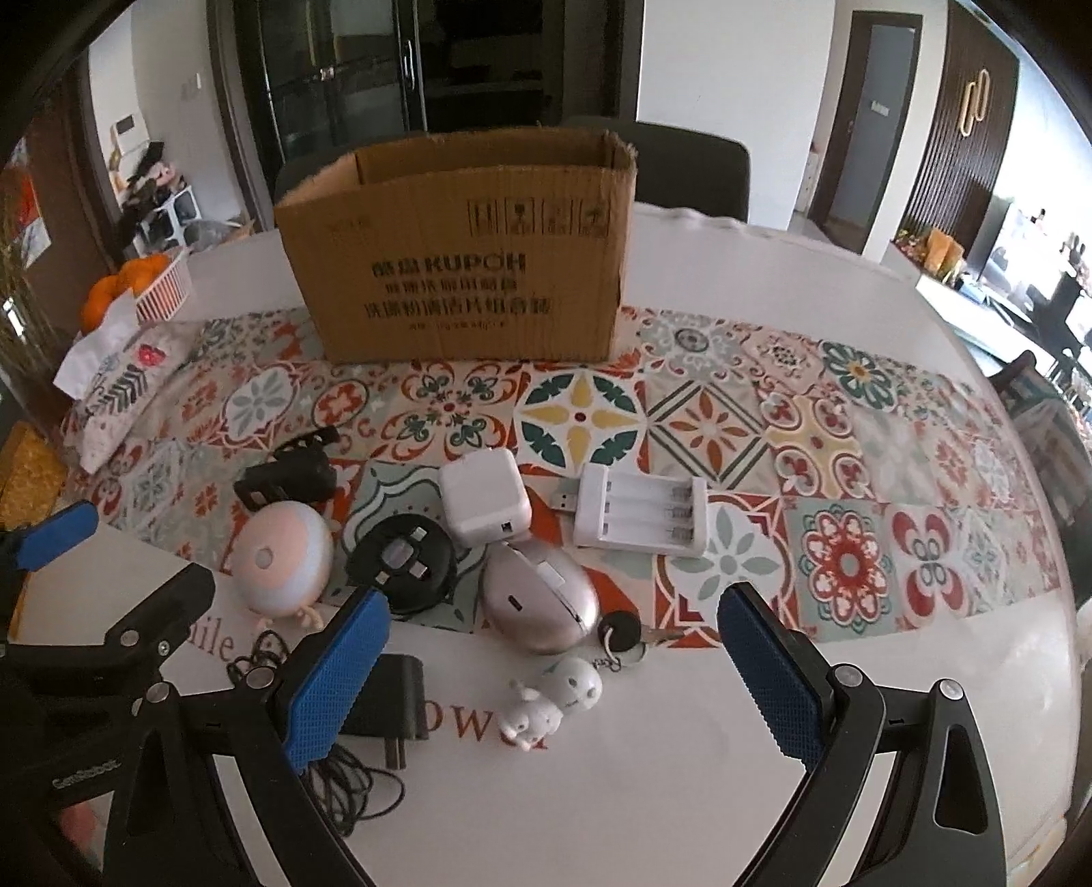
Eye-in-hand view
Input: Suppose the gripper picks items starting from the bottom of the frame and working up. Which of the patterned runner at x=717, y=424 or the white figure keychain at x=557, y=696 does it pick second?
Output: The patterned runner.
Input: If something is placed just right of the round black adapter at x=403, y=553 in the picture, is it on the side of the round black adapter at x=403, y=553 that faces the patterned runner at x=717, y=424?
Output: Yes.
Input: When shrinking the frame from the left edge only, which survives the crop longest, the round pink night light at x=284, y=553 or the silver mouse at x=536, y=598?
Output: The silver mouse.
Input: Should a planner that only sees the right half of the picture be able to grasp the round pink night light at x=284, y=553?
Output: No.
